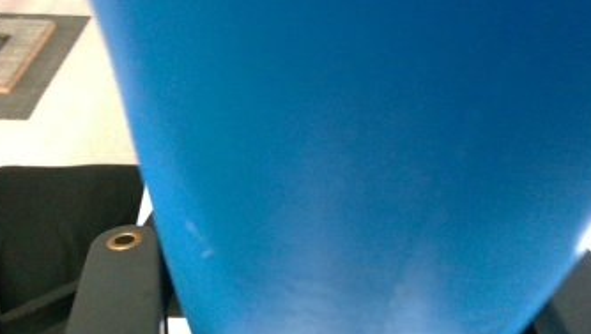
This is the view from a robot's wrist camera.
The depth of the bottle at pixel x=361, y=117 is 4.1 cm.
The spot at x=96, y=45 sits 138.6 cm from the camera.
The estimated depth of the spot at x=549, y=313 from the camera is 6.9 cm.
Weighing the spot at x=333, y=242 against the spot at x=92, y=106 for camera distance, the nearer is the spot at x=333, y=242.
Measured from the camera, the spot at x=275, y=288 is 6.2 cm away.
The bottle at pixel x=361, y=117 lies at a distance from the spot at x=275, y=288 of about 3.4 cm.
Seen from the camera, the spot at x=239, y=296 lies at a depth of 6.5 cm.
